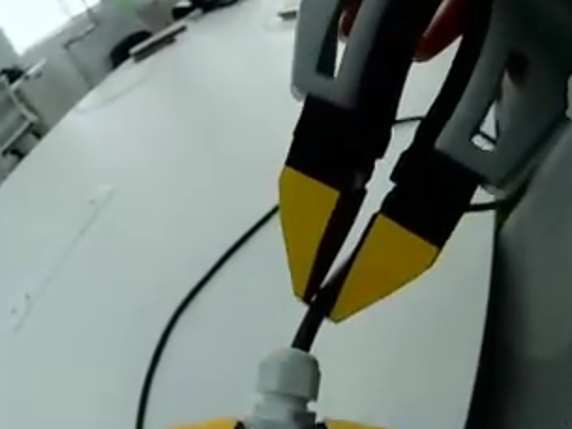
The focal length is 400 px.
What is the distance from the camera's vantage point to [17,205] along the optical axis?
2.502ft

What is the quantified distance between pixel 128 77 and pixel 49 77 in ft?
7.244

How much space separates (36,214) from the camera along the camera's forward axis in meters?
0.684

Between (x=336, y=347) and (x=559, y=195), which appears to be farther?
(x=336, y=347)

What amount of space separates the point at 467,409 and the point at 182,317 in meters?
0.283

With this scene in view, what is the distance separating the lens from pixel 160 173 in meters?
0.603

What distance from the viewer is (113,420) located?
322 mm

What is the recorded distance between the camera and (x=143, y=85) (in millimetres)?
969

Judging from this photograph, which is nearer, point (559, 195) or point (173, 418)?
point (559, 195)

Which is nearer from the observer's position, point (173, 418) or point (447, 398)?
point (447, 398)

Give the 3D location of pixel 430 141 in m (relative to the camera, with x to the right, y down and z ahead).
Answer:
(0.037, -0.019, 0.096)

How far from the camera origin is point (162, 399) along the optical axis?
32.5 cm

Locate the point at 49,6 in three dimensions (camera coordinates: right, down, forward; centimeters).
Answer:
(-198.3, -181.7, 260.4)

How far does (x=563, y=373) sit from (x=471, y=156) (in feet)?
0.674

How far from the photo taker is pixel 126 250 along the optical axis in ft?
1.632

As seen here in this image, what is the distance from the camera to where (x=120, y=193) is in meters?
0.604

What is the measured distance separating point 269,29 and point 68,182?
0.618 m
